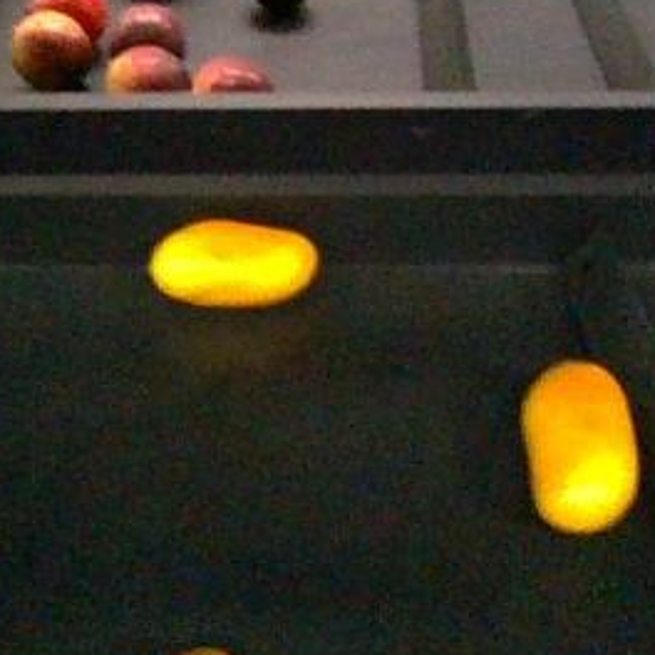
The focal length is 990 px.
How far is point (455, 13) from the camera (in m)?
1.038
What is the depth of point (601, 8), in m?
1.061
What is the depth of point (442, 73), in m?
0.957
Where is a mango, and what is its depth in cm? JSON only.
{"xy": [579, 430], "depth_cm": 59.1}
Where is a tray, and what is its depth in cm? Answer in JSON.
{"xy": [452, 8], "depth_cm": 105.0}
